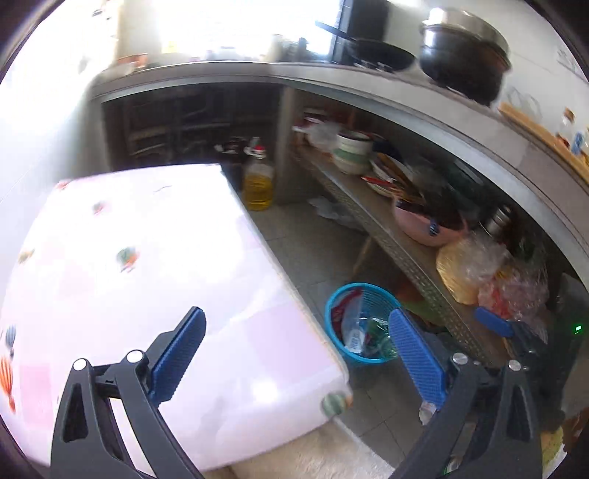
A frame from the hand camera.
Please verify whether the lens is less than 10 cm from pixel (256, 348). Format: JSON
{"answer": false}
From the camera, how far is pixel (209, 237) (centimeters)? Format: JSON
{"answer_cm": 33.5}
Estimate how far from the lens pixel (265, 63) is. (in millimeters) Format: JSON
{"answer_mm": 836}
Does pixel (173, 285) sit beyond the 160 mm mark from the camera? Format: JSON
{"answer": true}
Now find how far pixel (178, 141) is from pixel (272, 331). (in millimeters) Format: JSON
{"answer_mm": 1455}
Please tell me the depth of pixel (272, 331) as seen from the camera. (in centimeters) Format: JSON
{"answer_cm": 24.1}
